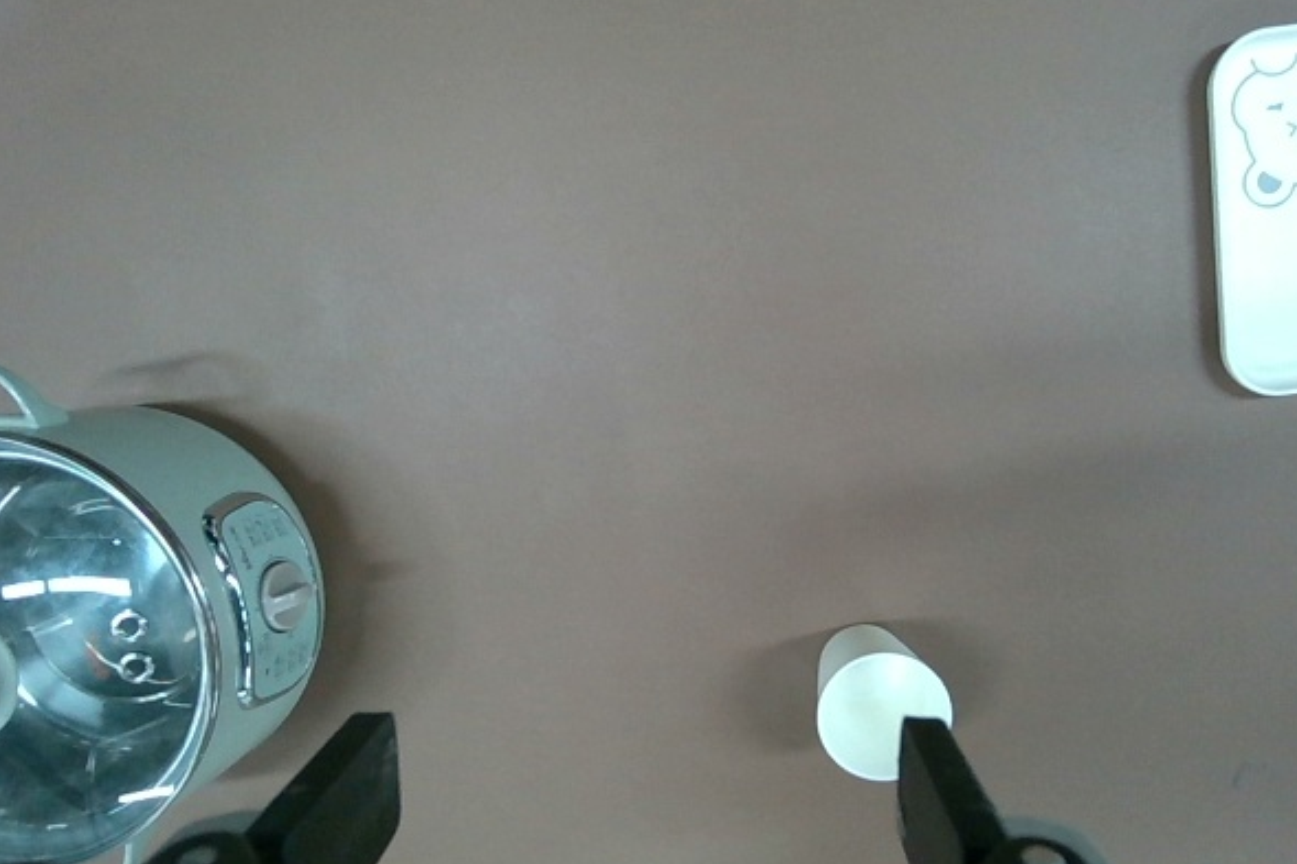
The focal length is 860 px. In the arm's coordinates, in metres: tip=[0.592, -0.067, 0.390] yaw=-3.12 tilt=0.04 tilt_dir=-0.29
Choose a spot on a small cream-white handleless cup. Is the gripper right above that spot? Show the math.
Small cream-white handleless cup: at (878, 706)
Spot straight below the gripper: (711, 490)
Gap right in the image ≈ 0.095 m
Gap up in the image ≈ -0.114 m
Image right, in the arm's axes = (cos(yaw), sin(yaw)) = (cos(-3.12), sin(-3.12)) = (-1.000, -0.022)
Image up, in the arm's axes = (-sin(yaw), cos(yaw)) = (0.022, -1.000)
Move = gap right × image right + gap up × image up = 0.095 × (-1.000, -0.022) + (-0.114) × (0.022, -1.000) = (-0.098, 0.112) m
Goal = tip + move = (0.592, -0.067) + (-0.098, 0.112) = (0.494, 0.045) m
Distance to move = √((-0.098)² + 0.112²) = 0.149 m
Lined up (within 0.02 m)? 0.149 ≥ 0.02, so no
